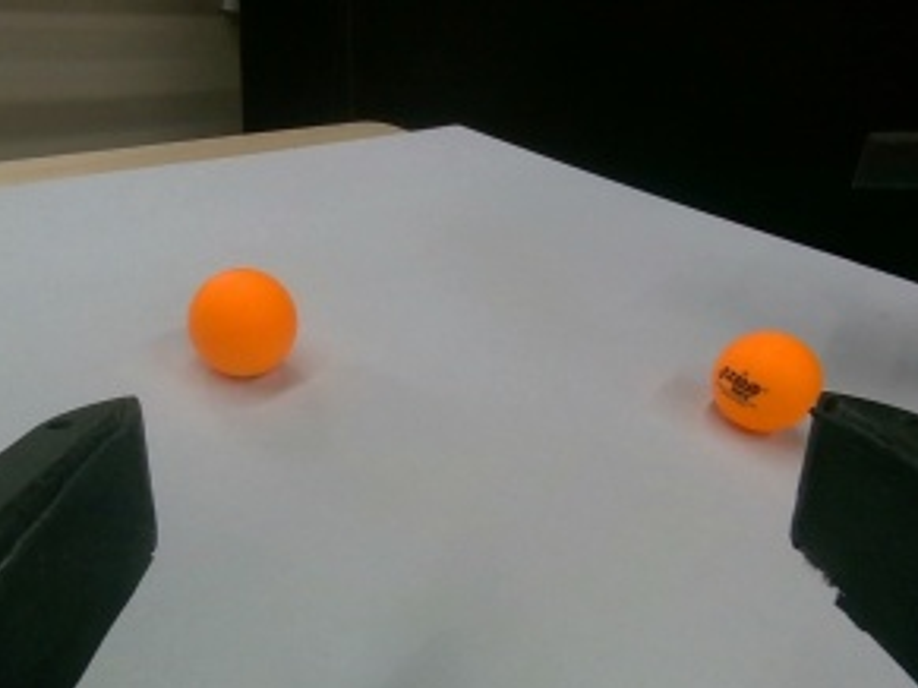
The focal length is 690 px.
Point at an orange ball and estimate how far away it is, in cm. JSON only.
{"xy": [244, 310], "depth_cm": 24.0}
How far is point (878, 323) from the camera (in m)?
0.399
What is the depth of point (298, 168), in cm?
46.5
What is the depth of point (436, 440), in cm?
24.5
